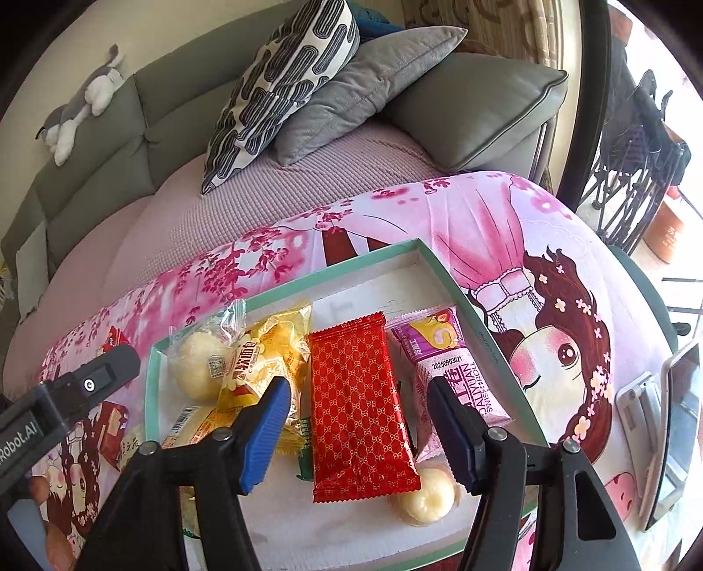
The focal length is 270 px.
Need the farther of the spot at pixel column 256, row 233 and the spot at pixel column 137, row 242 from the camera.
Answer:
spot at pixel column 137, row 242
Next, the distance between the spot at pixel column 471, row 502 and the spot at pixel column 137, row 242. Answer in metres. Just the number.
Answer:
0.653
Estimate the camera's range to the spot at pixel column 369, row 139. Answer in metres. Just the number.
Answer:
0.399
